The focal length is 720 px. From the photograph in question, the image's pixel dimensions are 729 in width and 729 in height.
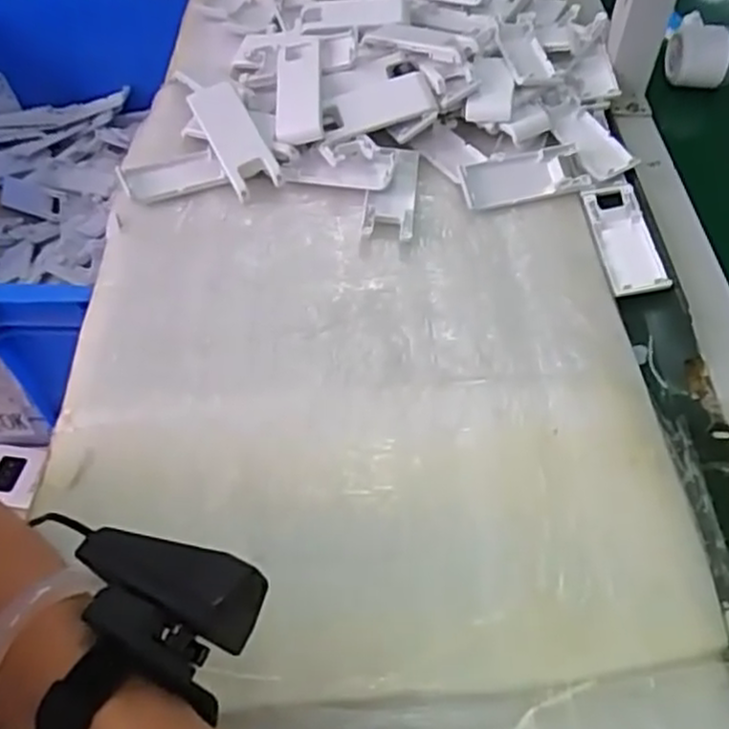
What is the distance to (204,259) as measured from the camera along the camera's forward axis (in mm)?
513

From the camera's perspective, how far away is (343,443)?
422 millimetres

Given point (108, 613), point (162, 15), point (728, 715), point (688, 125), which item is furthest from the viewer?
point (162, 15)

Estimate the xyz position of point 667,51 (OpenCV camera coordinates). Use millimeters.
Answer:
(298, -308, 669)

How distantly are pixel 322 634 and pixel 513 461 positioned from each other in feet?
0.450

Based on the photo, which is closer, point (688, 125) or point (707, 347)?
point (707, 347)

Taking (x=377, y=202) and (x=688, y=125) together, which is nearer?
(x=377, y=202)

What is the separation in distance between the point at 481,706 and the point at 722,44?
612mm

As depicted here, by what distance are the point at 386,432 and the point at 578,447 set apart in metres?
0.112

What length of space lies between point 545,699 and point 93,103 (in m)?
0.882

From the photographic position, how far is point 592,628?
370 millimetres

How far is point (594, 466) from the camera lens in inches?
16.54

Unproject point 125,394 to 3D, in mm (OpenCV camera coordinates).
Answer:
(-139, 16, 436)

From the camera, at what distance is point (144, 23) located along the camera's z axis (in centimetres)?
87.0

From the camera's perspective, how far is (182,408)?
0.433 meters

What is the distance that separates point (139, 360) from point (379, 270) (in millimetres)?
171

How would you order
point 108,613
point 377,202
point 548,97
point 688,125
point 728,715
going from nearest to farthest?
point 108,613 → point 728,715 → point 377,202 → point 548,97 → point 688,125

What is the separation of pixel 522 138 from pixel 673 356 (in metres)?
0.224

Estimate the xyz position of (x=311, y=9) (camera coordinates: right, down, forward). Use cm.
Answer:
(-5.1, -33.7, 65.3)

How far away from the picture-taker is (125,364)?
453mm

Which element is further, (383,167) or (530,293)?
(383,167)

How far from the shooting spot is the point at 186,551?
29.5cm

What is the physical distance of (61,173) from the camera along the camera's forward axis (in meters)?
0.904
